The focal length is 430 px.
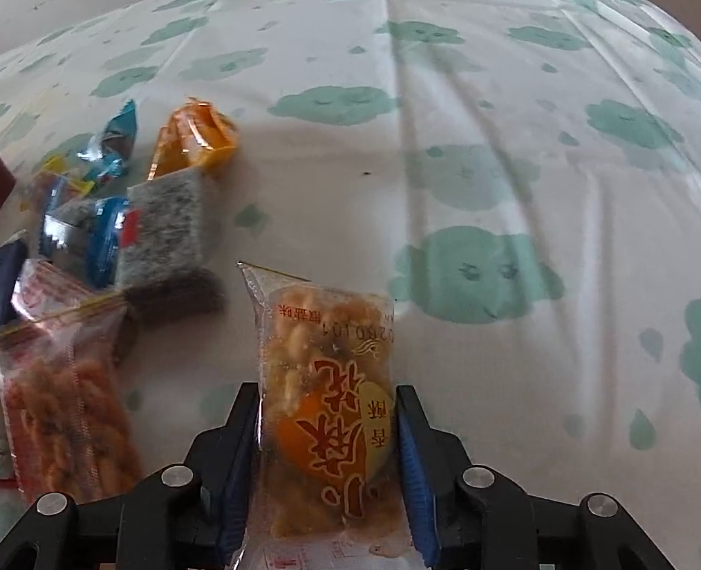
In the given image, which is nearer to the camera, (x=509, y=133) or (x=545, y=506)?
(x=545, y=506)

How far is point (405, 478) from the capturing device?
0.305 feet

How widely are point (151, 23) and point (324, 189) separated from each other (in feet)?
1.210

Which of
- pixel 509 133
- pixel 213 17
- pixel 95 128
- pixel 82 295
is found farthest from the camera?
pixel 213 17

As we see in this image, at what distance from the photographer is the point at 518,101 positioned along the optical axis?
21.9 centimetres

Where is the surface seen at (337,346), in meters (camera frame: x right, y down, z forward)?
(-0.003, 0.016, 0.112)

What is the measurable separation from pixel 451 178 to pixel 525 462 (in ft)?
0.406

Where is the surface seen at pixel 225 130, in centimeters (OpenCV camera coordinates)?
(-5.1, -6.4, 16.1)

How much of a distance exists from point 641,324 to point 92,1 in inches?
60.09

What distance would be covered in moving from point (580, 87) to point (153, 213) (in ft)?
0.859

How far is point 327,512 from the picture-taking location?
0.300 ft

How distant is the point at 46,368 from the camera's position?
0.108 m

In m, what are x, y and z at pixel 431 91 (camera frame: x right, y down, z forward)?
(0.048, -0.112, 0.226)

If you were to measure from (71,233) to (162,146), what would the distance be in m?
0.058

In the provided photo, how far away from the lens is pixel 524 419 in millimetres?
124

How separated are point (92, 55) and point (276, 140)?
1.031 feet

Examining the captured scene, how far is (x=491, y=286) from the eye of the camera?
0.152 meters

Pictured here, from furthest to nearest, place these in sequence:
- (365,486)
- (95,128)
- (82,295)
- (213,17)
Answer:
(213,17) > (95,128) > (82,295) > (365,486)

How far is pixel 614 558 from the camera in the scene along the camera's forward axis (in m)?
0.051

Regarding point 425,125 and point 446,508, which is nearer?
point 446,508

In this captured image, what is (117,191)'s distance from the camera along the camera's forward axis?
0.201 m

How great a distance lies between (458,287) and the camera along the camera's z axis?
15.3 cm

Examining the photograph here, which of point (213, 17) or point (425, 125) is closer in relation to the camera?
point (425, 125)
